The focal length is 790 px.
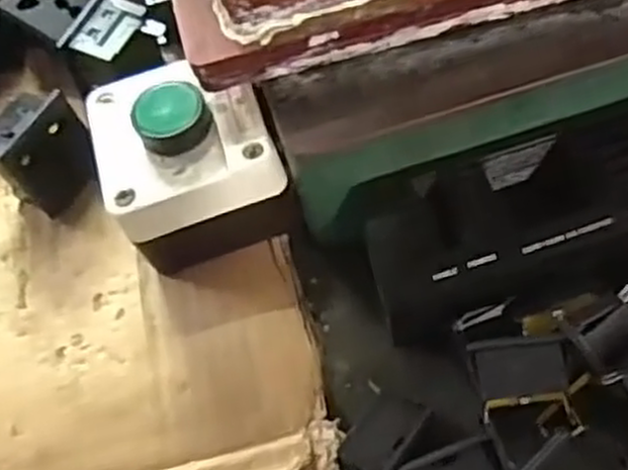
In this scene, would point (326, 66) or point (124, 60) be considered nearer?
point (326, 66)

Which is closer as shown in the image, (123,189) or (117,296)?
(123,189)

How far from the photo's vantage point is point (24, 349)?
0.345m

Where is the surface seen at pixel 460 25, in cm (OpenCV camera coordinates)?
(6.0, -8.4, 31.5)

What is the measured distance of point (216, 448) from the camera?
0.312 meters

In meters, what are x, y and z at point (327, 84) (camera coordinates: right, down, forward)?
(0.006, -0.059, 0.315)

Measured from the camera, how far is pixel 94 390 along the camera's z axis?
0.329 metres

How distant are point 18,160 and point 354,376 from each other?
0.560 ft

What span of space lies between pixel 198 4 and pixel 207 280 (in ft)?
0.375

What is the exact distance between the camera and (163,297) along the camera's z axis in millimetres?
350

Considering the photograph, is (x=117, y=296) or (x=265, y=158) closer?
(x=265, y=158)

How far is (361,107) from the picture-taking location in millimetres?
308

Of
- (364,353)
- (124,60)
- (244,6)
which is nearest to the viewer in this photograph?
(244,6)

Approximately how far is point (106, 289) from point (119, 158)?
0.205ft

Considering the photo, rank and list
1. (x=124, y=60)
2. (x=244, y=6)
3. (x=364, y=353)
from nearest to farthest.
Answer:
1. (x=244, y=6)
2. (x=364, y=353)
3. (x=124, y=60)

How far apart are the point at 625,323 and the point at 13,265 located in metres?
0.260

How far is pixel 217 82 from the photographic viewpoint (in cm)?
31.0

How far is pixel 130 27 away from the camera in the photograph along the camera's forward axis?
0.382 metres

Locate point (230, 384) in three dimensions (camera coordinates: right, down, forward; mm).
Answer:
(-32, 60, 320)

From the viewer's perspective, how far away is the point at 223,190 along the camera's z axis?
1.039ft

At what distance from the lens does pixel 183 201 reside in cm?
31.7

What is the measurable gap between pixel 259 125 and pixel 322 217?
0.148 feet

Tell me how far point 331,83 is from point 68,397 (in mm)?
163
